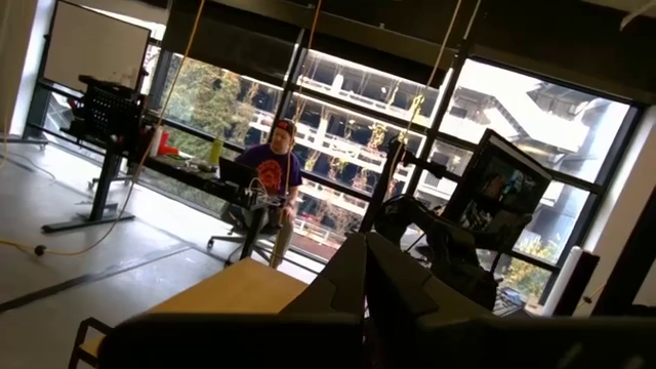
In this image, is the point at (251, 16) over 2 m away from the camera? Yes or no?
Yes.
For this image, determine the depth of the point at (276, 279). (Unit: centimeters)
69.9 cm.
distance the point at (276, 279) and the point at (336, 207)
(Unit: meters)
2.893 m.
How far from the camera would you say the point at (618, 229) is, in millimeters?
2716 mm.
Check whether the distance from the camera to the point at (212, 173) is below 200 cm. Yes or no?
No.
